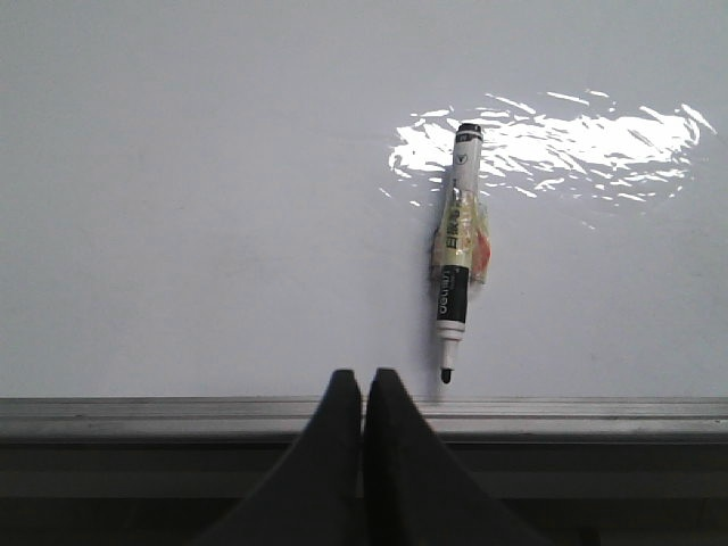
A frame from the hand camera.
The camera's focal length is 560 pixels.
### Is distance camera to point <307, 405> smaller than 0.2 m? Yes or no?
No

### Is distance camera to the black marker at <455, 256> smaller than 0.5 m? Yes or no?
Yes

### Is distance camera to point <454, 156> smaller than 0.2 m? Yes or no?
No

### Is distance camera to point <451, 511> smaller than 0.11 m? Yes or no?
Yes

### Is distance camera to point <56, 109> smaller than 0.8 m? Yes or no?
Yes

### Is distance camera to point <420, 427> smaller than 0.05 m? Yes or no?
No

